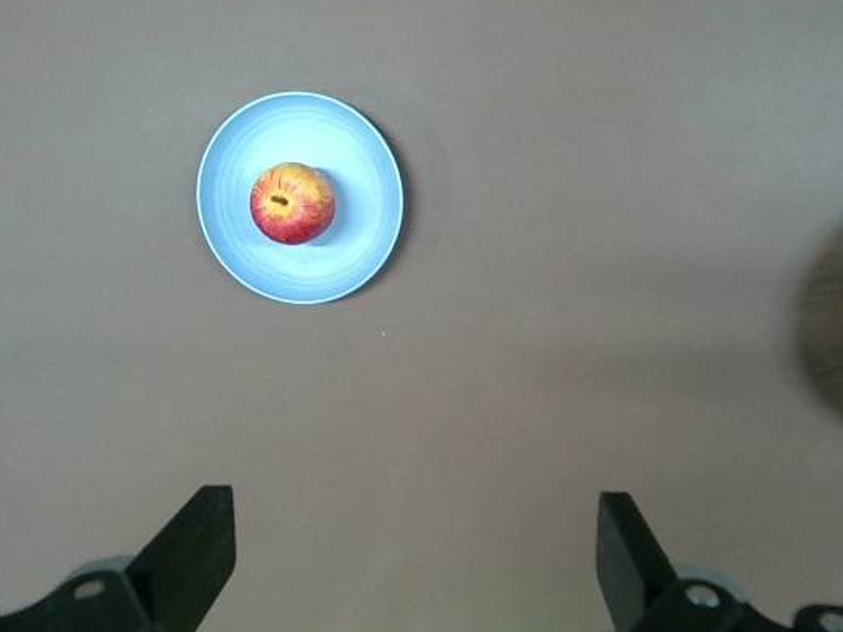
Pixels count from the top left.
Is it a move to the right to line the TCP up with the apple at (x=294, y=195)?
No
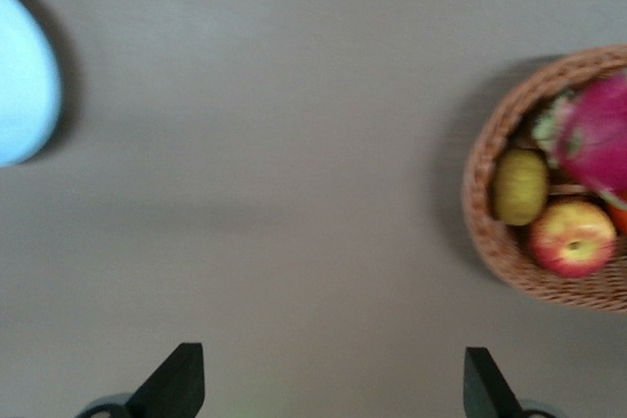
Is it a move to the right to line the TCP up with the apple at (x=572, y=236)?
Yes
